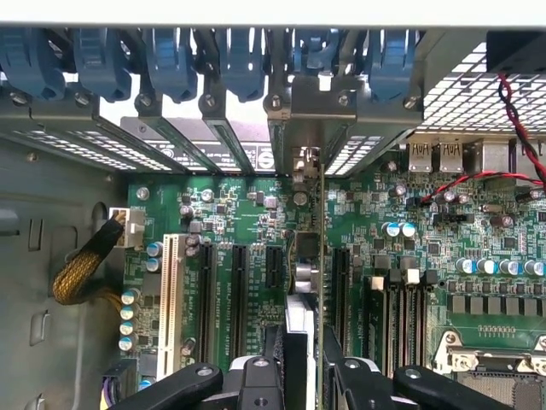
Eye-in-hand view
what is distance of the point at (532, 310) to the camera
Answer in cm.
Its depth is about 19.6 centimetres.
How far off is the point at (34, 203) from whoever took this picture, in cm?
About 14.6 centimetres from the camera.
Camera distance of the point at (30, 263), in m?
Looks like 0.145 metres.
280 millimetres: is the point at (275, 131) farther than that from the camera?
No
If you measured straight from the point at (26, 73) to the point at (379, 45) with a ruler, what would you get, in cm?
Approximately 9.8 centimetres.
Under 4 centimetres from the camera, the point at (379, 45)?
No
